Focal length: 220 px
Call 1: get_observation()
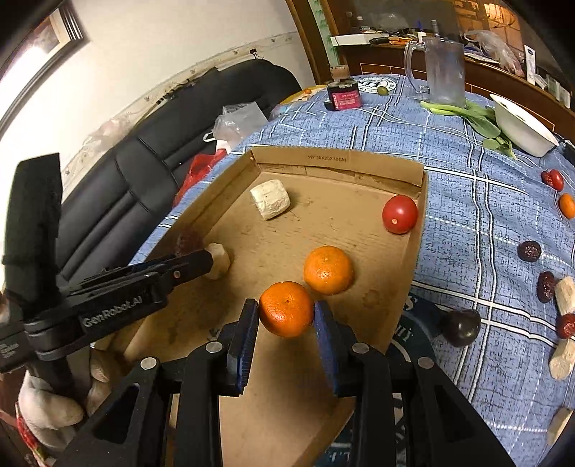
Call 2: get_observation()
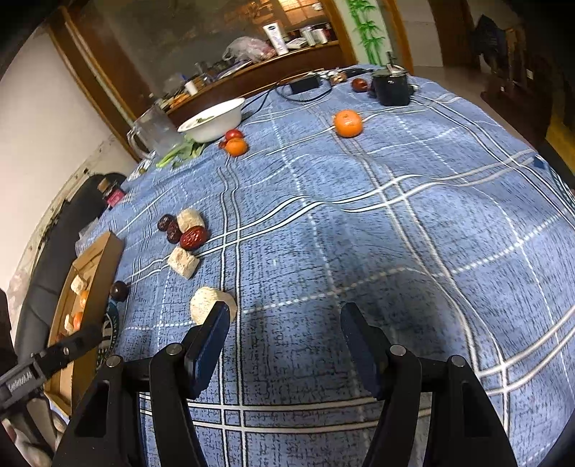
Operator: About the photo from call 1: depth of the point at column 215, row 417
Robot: 5 cm
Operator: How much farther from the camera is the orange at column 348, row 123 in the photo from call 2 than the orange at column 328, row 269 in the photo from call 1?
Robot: 8 cm
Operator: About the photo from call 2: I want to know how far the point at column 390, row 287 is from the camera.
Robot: 11 cm
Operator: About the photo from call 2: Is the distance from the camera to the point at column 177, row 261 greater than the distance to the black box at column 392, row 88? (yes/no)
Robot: no
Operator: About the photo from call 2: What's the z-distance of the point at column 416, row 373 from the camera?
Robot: 6 cm
